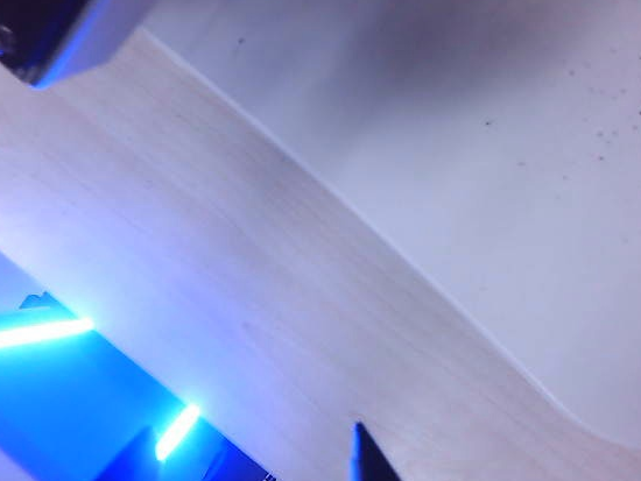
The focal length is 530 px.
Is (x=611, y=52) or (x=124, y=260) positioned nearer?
(x=611, y=52)

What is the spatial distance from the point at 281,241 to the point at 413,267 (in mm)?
90

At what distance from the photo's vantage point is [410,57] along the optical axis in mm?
225

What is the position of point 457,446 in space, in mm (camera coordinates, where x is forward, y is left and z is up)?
(288, -73, -110)

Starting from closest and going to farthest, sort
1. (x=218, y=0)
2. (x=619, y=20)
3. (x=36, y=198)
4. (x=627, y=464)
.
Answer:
(x=619, y=20), (x=218, y=0), (x=627, y=464), (x=36, y=198)

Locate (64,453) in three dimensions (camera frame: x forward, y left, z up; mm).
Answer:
(340, 163, -136)

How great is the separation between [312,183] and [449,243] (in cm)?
9.3

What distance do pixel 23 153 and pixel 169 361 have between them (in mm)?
151

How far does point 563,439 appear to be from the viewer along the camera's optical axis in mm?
281

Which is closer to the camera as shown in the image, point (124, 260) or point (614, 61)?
point (614, 61)

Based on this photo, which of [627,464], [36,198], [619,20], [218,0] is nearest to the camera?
[619,20]

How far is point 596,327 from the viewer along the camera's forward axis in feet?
0.722

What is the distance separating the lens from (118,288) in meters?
0.309

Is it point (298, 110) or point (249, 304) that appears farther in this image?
point (249, 304)

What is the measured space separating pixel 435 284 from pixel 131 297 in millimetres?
179

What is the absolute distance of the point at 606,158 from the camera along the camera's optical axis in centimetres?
21.7

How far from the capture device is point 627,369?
0.719 feet

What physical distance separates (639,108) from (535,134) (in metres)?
0.040

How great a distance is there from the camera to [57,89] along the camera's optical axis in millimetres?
307

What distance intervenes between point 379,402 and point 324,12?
0.200 metres

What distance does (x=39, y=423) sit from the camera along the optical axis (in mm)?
350

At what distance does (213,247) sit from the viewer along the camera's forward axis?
11.82 inches

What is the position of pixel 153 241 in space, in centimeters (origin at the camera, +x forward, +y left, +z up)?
(30.5, 9.7, -0.1)
